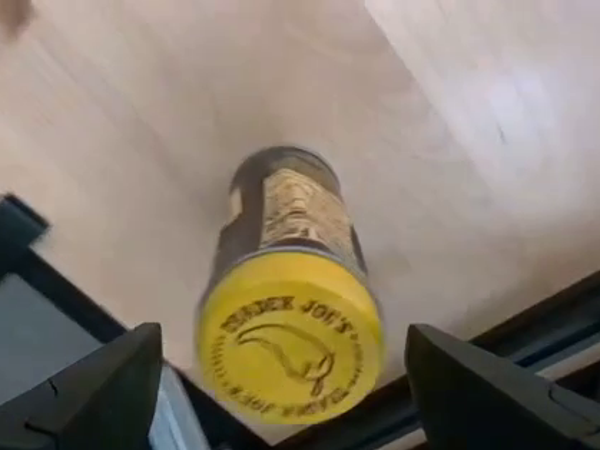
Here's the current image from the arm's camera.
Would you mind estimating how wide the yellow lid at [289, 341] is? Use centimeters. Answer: It measures about 4.6 centimeters.
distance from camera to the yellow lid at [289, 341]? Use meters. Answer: The depth is 0.115 meters.
